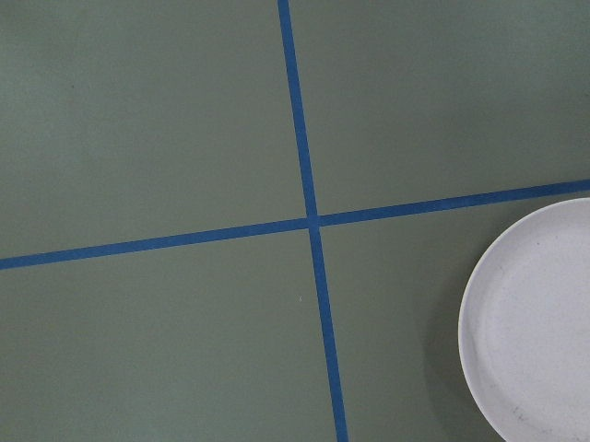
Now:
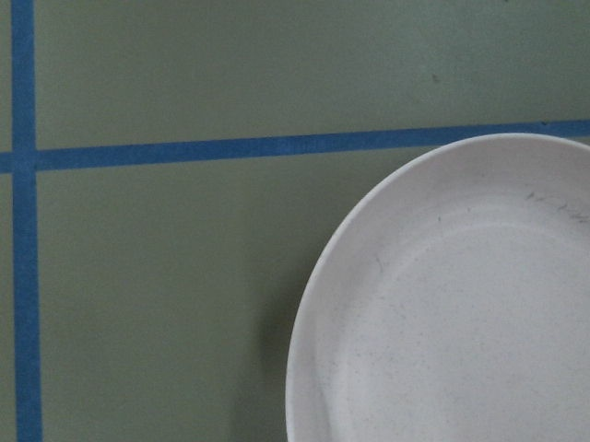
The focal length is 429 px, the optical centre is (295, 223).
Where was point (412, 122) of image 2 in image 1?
[522, 184]
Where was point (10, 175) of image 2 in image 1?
[307, 229]
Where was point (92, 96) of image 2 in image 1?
[342, 184]
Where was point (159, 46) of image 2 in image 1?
[374, 153]
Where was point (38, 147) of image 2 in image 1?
[318, 214]
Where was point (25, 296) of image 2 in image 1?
[321, 288]
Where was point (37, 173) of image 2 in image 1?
[319, 228]
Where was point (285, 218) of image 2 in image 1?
[447, 245]
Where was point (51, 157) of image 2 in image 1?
[325, 218]
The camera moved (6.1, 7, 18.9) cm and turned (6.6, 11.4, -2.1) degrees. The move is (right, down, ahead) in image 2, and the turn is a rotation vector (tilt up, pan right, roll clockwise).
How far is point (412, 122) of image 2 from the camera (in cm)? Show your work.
In image 1: (522, 184)
Lens distortion: small
Corrected for the turn = (522, 184) rotated by (-6.6, -11.4, 2.1) degrees = (422, 241)
Disparity in y = 241 − 122 = 119 px
Pixels from centre = 241 − 223 = 18 px
Depth = (focal length × move down − pixels from centre × move ahead) ÷ disparity = (429 × 7 − 18 × 18.9) ÷ 119 = (3003 − 340.2) ÷ 119 = 2662.8 ÷ 119 = 22.4 cm
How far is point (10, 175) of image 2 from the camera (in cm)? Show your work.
In image 1: (307, 229)
Lens distortion: small
Corrected for the turn = (307, 229) rotated by (-6.6, -11.4, 2.1) degrees = (219, 278)
Disparity in x = 219 − 10 = 209 px
Pixels from centre = 219 − 295 = -76 px
Depth = (focal length × move right − pixels from centre × move ahead) ÷ disparity = (429 × 6.1 − (-76) × 18.9) ÷ 209 = (2616.9 − (-1436.4)) ÷ 209 = 4053.3 ÷ 209 = 19.4 cm
